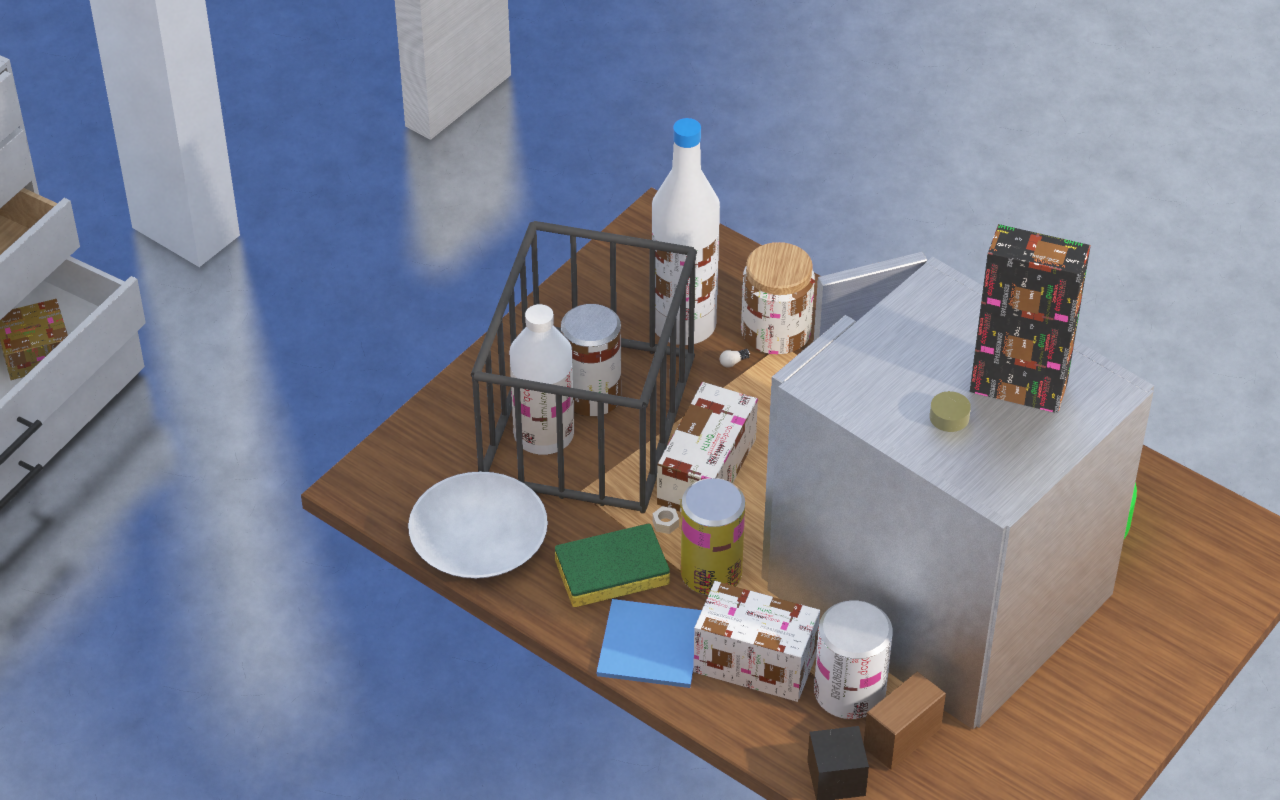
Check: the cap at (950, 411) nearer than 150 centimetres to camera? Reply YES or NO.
NO
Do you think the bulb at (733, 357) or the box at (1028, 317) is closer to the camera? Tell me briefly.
That would be the box.
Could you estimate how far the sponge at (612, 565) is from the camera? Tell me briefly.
It's roughly 288 centimetres from the lens.
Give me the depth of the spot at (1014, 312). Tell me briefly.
It's about 256 centimetres away.
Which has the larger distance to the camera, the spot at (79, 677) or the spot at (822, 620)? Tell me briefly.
The spot at (79, 677) sits farther back.
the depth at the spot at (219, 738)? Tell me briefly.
370 centimetres from the camera.
